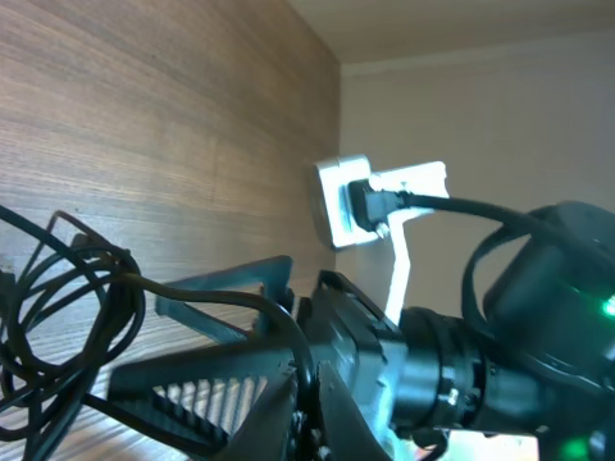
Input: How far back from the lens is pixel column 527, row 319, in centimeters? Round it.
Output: Its depth is about 18 cm.
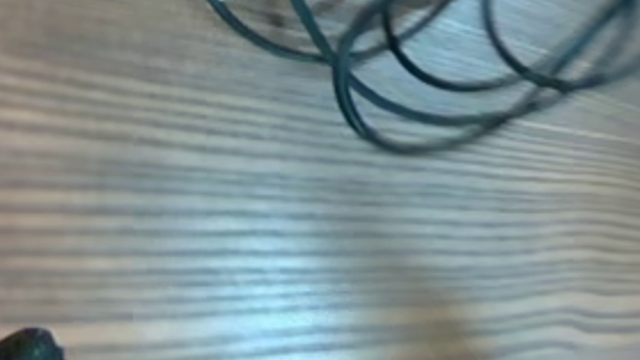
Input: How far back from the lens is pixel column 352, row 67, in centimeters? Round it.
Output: Its depth is about 29 cm.
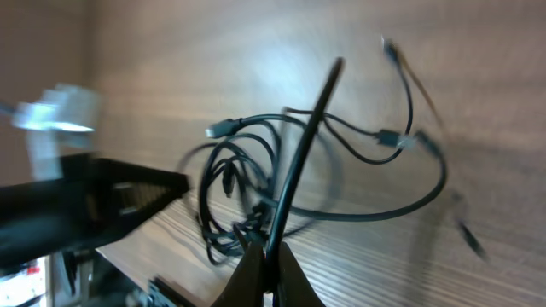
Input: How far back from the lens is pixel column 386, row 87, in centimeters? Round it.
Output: Its depth is about 29 cm.
